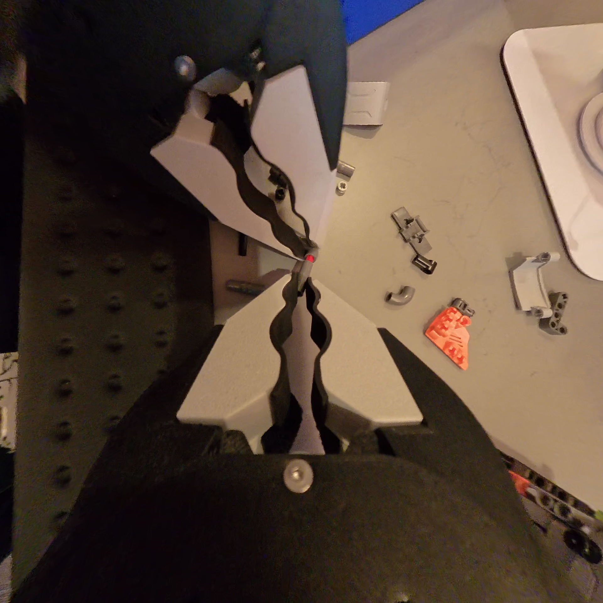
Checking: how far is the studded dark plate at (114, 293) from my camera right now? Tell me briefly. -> Maybe 6 in.
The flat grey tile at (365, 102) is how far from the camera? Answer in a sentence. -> It's about 7 in away.
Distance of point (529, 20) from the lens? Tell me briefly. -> 9 in, roughly.
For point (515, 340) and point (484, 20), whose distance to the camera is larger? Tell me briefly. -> Probably point (484, 20).
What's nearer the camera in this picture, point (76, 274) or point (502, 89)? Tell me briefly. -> point (76, 274)
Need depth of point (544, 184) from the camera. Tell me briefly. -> Close to 8 in.
